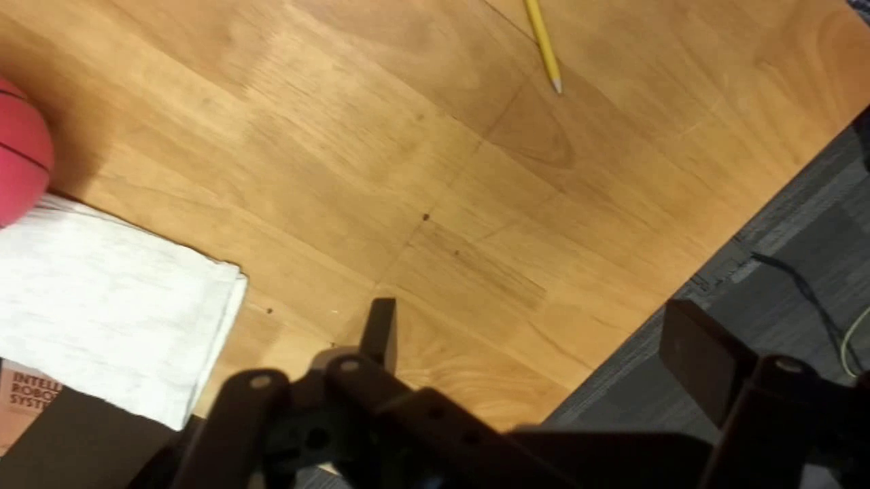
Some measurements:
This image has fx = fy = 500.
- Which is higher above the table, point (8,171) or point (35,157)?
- point (8,171)
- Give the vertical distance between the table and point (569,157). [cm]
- 0.0 centimetres
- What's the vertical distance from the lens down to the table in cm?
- 37.6 centimetres
